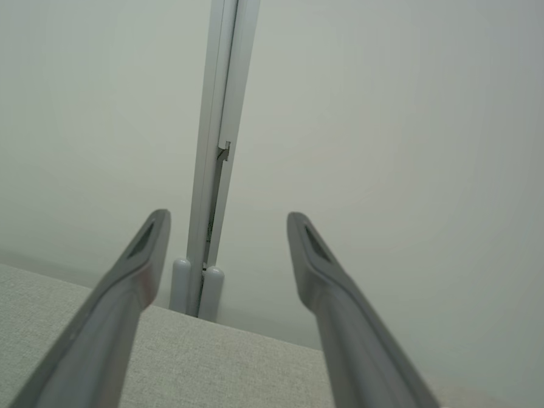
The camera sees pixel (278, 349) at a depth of 13.1 in.
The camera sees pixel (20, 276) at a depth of 12.8 in.
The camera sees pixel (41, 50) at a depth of 18.4 in.
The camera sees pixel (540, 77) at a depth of 17.2 in.
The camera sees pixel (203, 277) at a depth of 25.5 in.
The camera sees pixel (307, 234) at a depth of 3.9 in.
